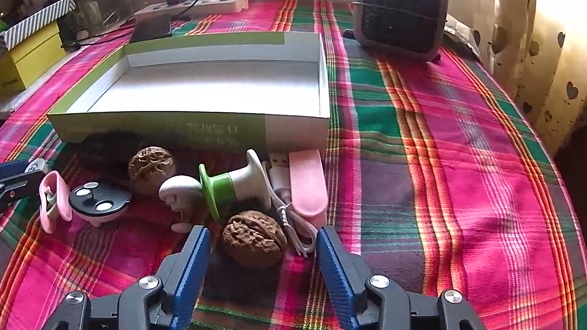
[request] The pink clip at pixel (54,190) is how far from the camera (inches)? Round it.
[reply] 6
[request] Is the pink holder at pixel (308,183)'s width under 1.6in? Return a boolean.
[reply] True
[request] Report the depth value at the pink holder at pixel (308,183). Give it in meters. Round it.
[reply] 0.13
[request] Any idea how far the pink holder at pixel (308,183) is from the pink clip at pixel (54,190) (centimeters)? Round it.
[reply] 18
